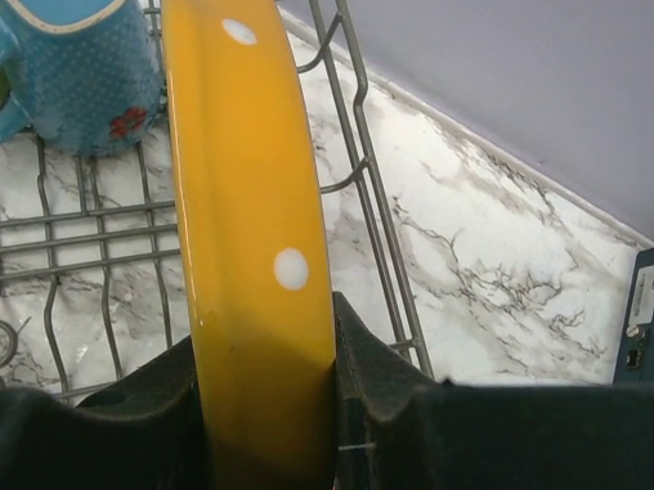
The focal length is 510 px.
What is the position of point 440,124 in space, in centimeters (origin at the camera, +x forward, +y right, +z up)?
(39.7, 8.9, 9.5)

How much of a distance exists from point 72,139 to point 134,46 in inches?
2.88

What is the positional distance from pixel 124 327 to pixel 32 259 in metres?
0.066

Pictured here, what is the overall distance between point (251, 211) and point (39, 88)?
212 millimetres

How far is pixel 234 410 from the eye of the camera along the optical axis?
80 mm

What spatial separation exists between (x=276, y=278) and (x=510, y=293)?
0.324 meters

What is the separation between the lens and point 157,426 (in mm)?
57

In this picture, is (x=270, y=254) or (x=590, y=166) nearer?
(x=270, y=254)

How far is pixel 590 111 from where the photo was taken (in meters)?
0.350

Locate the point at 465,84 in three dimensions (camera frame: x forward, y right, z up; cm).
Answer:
(37.5, 10.2, 11.9)

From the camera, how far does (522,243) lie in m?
0.390

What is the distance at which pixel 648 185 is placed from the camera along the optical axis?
0.386m

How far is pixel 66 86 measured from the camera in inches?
9.30

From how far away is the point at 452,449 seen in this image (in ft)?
0.104

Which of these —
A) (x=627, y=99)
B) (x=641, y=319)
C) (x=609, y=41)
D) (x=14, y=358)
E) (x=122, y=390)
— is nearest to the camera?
(x=122, y=390)

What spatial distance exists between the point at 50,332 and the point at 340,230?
7.32 inches

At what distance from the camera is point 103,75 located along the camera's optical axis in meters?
0.238

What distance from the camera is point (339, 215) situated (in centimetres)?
35.0

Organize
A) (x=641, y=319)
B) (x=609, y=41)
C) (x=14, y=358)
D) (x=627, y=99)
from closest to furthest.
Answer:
1. (x=14, y=358)
2. (x=609, y=41)
3. (x=627, y=99)
4. (x=641, y=319)

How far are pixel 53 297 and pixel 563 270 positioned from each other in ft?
1.172

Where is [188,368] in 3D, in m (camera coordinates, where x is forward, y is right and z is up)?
(0.089, -0.025, -0.022)

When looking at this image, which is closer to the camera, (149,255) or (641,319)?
(149,255)

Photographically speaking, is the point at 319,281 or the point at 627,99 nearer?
the point at 319,281
